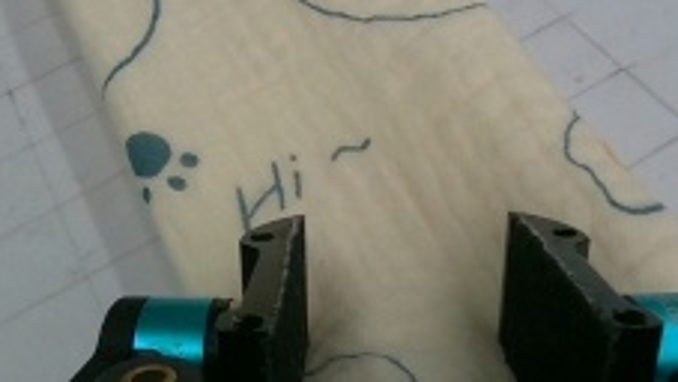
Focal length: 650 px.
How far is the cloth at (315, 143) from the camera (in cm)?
12.3
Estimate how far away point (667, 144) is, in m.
0.128
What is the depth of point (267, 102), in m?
0.126
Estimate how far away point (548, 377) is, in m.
0.080
